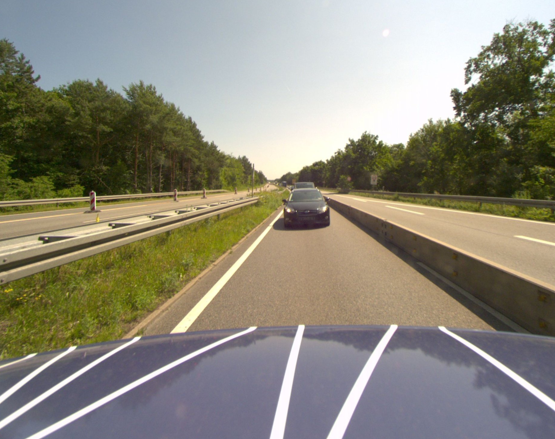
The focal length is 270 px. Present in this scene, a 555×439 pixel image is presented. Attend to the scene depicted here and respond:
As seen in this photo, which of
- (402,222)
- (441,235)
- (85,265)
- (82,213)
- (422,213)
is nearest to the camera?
(85,265)

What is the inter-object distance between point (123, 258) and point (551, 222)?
13446 millimetres

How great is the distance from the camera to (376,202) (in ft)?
80.6

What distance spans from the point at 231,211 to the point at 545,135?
68.0ft

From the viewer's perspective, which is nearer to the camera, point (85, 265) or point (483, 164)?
point (85, 265)

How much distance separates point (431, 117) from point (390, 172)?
12420mm

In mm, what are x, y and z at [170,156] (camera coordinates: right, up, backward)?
(-18007, 11011, -48198)

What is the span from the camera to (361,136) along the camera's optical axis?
52.5 m

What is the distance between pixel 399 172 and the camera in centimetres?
5060

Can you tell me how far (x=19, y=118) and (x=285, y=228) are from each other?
32.6 meters

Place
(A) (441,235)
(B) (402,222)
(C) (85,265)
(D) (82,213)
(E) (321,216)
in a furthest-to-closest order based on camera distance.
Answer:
(D) (82,213) → (B) (402,222) → (E) (321,216) → (A) (441,235) → (C) (85,265)

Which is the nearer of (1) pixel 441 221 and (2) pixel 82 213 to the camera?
(1) pixel 441 221

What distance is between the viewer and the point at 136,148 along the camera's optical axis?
3661cm

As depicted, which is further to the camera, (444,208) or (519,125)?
(519,125)

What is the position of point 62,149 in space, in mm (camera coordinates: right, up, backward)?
(-23559, 7952, -32124)

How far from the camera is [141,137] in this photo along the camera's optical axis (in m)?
40.7

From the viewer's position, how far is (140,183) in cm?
4173

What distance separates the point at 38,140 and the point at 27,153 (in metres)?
7.37

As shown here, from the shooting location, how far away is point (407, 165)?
4876cm

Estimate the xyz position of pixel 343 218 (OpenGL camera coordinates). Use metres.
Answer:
(3.38, 0.06, -13.52)

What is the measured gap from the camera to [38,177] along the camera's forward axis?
99.3ft

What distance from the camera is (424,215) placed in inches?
522

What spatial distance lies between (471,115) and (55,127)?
143 ft
